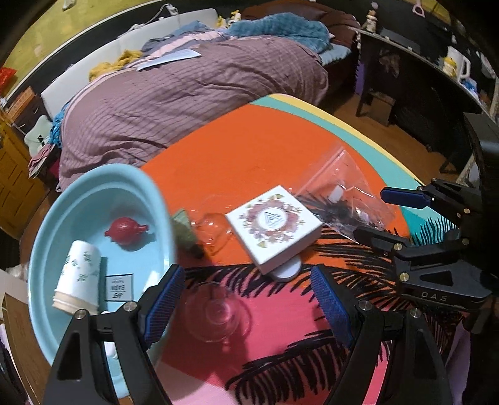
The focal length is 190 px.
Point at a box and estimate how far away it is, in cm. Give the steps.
Pixel: (274, 226)
Endpoints: (257, 196), (296, 255)
Span in pixels = sqrt((296 - 257)^2 + (255 - 196)^2) = 71 px
Physical span: about 7.5 cm
Distance = focal length * physical span / span in pixels = 190 * 7.5 / 71 = 20.1 cm
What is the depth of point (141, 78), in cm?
42.1
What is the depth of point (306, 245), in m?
0.186
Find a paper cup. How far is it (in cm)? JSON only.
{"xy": [85, 260], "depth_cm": 18.2}
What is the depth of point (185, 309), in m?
0.190
